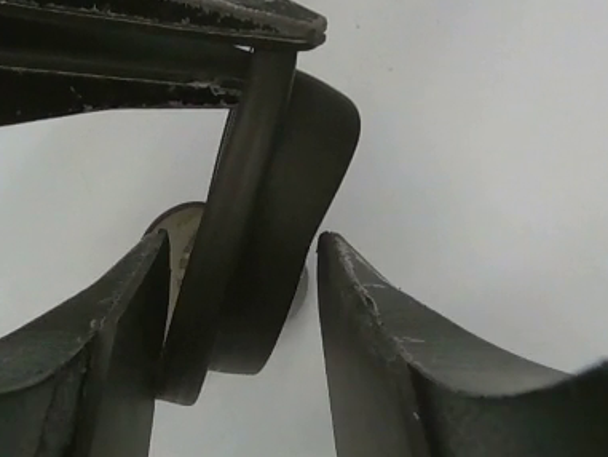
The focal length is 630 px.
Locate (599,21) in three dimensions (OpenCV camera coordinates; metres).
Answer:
(0.163, -0.115, 0.351)

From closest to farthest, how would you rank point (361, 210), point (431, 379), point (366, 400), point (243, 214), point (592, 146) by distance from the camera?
point (431, 379) < point (366, 400) < point (243, 214) < point (592, 146) < point (361, 210)

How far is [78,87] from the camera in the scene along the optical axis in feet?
0.37

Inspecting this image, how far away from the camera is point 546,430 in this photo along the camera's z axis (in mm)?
47

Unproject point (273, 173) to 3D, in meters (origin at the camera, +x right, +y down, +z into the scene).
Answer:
(-0.006, -0.011, 0.126)

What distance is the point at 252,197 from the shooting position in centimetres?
12.1

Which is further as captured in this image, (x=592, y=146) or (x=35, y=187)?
(x=35, y=187)

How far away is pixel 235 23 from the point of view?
11.6 centimetres

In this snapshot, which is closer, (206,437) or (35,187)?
(206,437)

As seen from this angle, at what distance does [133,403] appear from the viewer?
106 mm

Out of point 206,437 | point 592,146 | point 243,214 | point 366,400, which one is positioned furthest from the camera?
point 206,437

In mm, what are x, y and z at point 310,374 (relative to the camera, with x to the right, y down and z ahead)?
(3, 94, 414)

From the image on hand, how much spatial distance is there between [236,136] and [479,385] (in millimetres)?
69

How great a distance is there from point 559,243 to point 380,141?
12.0 centimetres

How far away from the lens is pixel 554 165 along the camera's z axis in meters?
0.36

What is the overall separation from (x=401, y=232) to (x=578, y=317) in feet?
0.35

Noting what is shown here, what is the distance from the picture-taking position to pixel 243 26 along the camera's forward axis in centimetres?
11.7

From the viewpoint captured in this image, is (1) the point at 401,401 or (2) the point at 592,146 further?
(2) the point at 592,146

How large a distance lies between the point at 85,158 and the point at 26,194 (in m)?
0.08

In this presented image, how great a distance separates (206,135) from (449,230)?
0.629 feet

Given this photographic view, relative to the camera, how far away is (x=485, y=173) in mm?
373

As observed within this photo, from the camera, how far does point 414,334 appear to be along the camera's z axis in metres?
0.09
